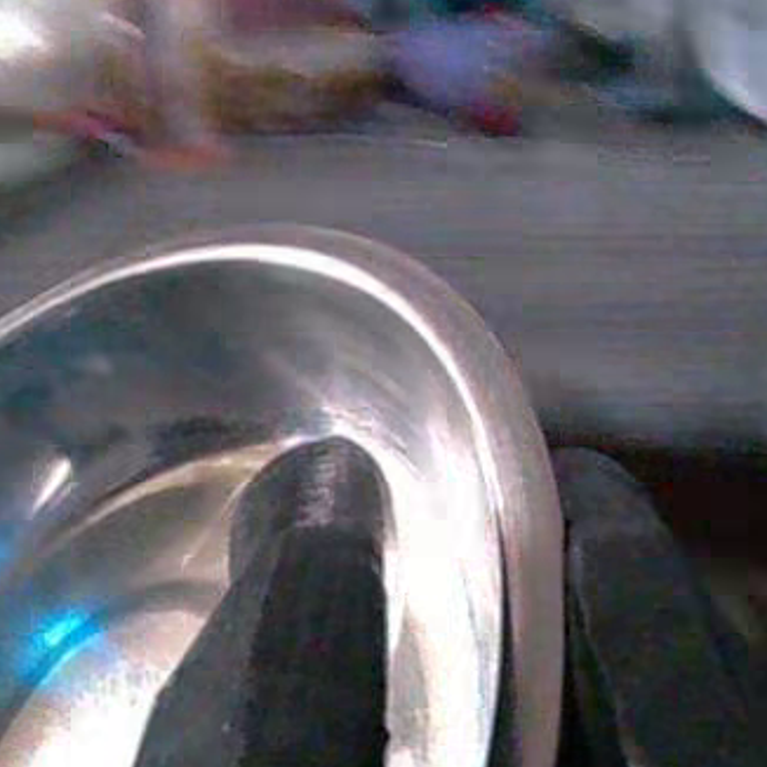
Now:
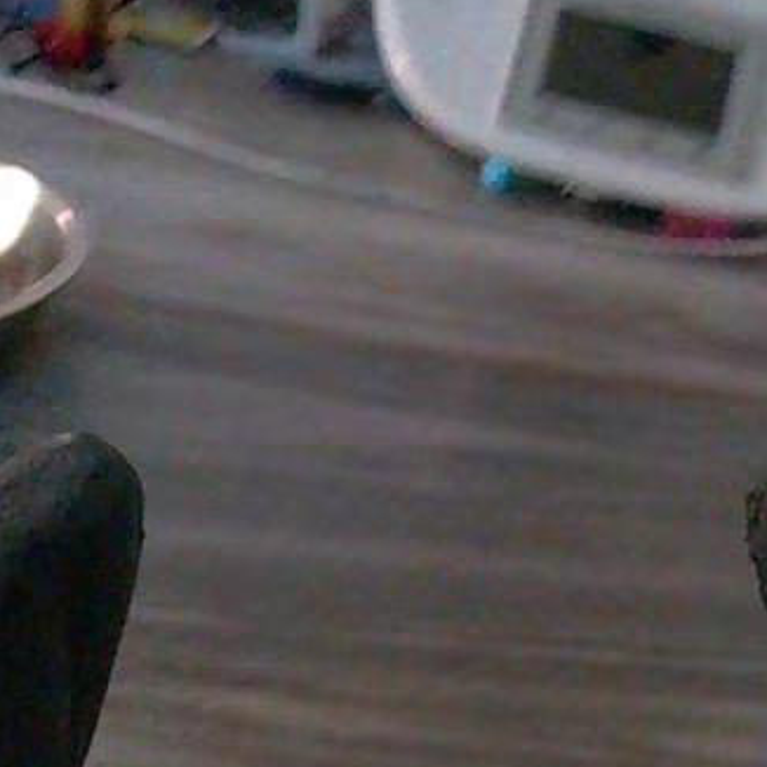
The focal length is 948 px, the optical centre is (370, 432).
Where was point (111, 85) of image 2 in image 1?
[524, 135]
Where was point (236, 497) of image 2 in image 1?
[643, 304]
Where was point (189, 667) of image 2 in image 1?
[631, 351]
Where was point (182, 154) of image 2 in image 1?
[580, 169]
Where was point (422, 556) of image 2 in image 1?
[744, 317]
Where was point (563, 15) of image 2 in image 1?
out of view
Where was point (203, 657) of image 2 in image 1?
[637, 348]
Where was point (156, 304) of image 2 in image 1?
[584, 239]
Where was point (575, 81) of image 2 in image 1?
out of view
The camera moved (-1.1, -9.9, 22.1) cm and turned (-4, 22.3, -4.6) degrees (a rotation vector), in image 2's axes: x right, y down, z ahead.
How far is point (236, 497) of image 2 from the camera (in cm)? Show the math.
Same point in image 1: (643, 304)
Lens distortion: small
With the camera's turn undone = (643, 304) rotated by (4, -22.3, 4.6) degrees = (279, 248)
Parallax in y = 248 − 497 = -249 px
Pixels from centre = 248 − 432 = -184 px
Depth = (focal length × move down − pixels from centre × move ahead) ÷ parallax = (948 × (-9.9) − (-184) × 22.1) ÷ (-249) = (-9385.2 − (-4066.4)) ÷ (-249) = -5318.8 ÷ (-249) = 21.4 cm
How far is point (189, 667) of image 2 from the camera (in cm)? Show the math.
Same point in image 1: (631, 351)
Lens distortion: small
With the camera's turn undone = (631, 351) rotated by (4, -22.3, 4.6) degrees = (264, 293)
Parallax in y = 293 − 667 = -374 px
Pixels from centre = 293 − 432 = -139 px
Depth = (focal length × move down − pixels from centre × move ahead) ÷ parallax = (948 × (-9.9) − (-139) × 22.1) ÷ (-374) = (-9385.2 − (-3071.9)) ÷ (-374) = -6313.3 ÷ (-374) = 16.9 cm
